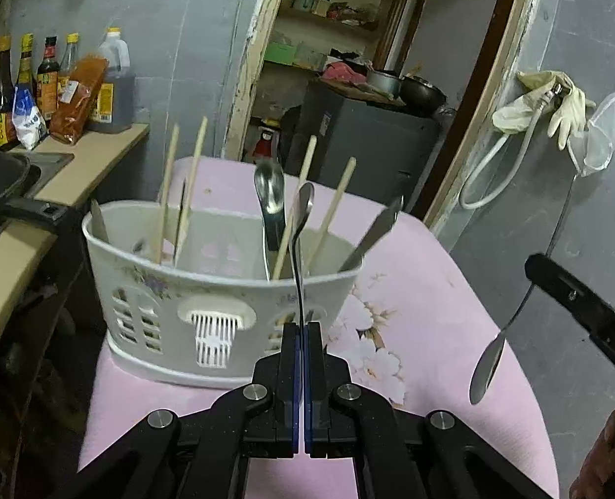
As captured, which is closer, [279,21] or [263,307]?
[263,307]

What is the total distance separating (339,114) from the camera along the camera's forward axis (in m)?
1.063

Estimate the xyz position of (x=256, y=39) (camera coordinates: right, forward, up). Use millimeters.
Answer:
(-115, 578, 492)

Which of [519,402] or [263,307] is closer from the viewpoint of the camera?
[263,307]

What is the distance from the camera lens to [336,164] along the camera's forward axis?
1199 millimetres

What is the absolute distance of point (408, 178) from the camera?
52.03 inches

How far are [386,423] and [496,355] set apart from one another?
0.156m

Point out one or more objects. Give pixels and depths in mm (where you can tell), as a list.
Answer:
- pink cloth (434, 297): 399 mm
- hose (542, 105)
- open doorway (345, 46): 1700 mm
- white plastic utensil caddy (216, 297): 160 mm
- metal spoon (270, 198)

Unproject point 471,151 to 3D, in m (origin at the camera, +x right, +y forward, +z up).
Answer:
(0.525, 0.833, 0.315)

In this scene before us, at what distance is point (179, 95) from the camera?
620 millimetres

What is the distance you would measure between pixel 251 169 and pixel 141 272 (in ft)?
1.333

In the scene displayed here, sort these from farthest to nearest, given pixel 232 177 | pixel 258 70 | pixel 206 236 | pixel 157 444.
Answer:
1. pixel 258 70
2. pixel 232 177
3. pixel 206 236
4. pixel 157 444

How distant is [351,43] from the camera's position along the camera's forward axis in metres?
1.690

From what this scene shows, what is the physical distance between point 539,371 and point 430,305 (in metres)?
0.584

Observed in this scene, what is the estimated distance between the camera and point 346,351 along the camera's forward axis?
28.9cm

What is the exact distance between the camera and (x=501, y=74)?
2.232ft

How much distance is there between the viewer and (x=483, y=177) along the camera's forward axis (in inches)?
34.44

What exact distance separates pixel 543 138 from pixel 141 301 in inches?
40.52
